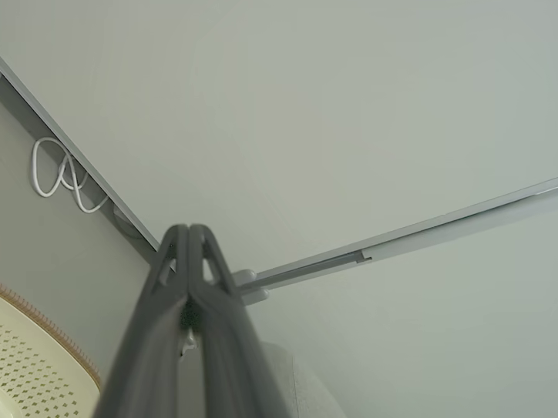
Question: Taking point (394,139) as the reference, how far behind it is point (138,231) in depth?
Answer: Just about 0.184 m.

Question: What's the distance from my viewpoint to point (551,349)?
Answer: Looks like 1.157 m.

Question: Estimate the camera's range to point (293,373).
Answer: 0.657 m or so.

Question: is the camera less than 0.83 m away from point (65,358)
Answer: Yes.

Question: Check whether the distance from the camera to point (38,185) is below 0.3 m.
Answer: No.

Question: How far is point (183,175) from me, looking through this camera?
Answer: Somewhere near 0.762 m.

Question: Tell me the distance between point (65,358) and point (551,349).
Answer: ~1.250 m

